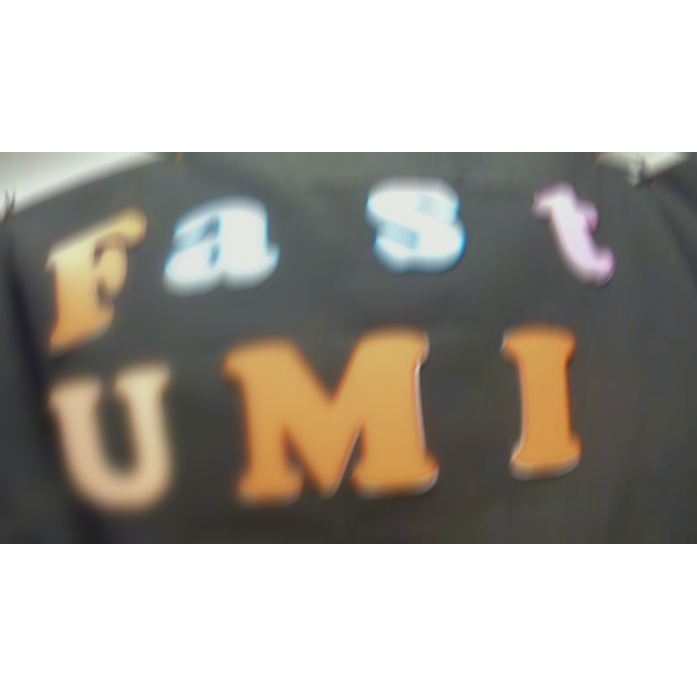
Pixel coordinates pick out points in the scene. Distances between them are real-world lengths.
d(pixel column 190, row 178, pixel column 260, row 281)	16.1in
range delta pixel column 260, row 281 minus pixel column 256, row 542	4.5in
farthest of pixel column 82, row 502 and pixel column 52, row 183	pixel column 52, row 183
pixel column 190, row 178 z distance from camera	34.0in
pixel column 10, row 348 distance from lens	31.8in
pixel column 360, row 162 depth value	33.5in
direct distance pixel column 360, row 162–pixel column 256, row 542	37.2in
